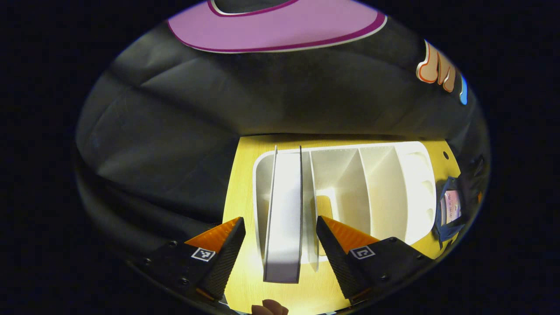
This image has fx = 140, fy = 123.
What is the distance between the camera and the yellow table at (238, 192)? 13.3 inches
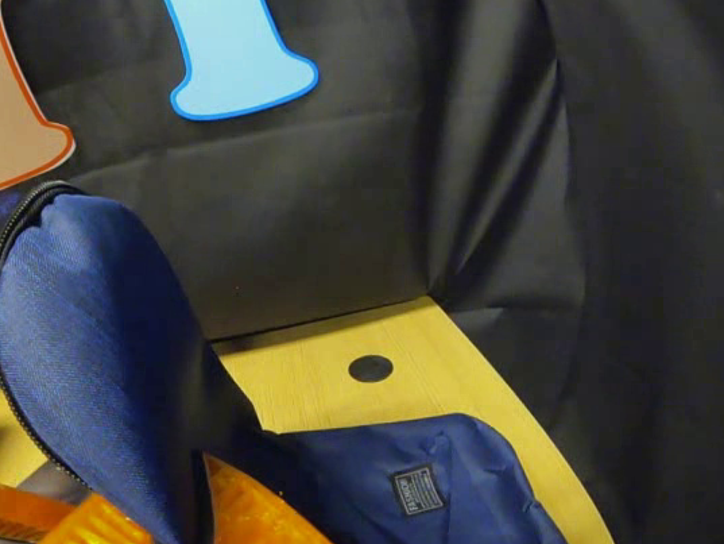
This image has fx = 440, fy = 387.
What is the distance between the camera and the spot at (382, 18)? 21.4 inches
